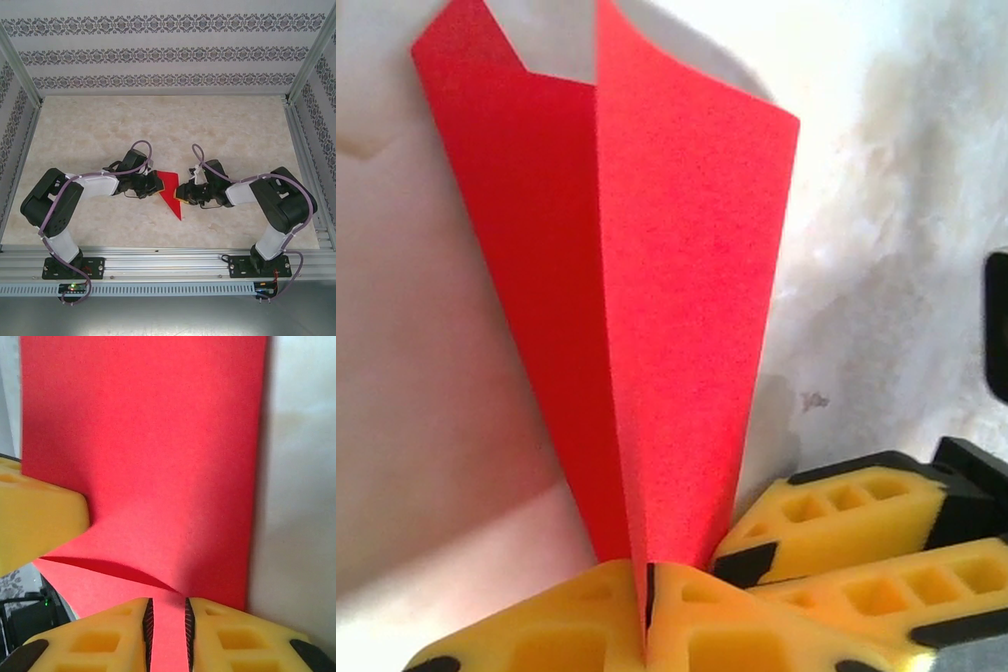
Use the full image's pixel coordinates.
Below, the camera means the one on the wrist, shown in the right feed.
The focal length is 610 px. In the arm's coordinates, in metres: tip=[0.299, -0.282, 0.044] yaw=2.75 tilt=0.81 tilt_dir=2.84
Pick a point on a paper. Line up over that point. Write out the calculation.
Paper: at (667, 277)
Going straight down, the gripper lands at: (535, 517)
Gap right in the picture ~ 0.021 m
Gap up in the picture ~ 0.043 m
Picture right, in the arm's axes = (cos(yaw), sin(yaw)) = (cos(2.75), sin(2.75)) = (-0.924, 0.382)
Picture up, in the arm's axes = (-sin(yaw), cos(yaw)) = (-0.382, -0.924)
Move = gap right * picture right + gap up * picture up = 0.021 * (-0.924, 0.382) + 0.043 * (-0.382, -0.924) = (-0.036, -0.032) m
Goal = tip + move = (0.299, -0.282) + (-0.036, -0.032) = (0.263, -0.314) m
Length of the move = sqrt((-0.036)**2 + (-0.032)**2) = 0.048 m
Lined up before moving (within 0.02 m)? 0.048 >= 0.02, so no
